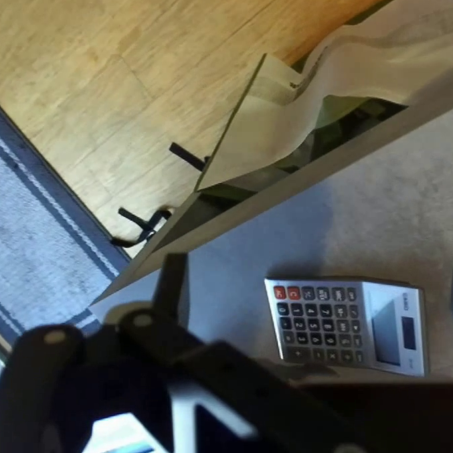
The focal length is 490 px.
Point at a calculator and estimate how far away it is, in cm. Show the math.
Location: (349, 321)
Edges: (271, 314), (425, 330)
Apparent size = sqrt((425 - 271)**2 + (330 - 314)**2) = 155 px
Real size ~ 14.1 cm
Depth = focal length * real size / apparent size = 490 * 14.1 / 155 = 44.6 cm
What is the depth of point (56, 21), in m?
1.318
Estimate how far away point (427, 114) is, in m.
0.395
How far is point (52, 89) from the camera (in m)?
1.412
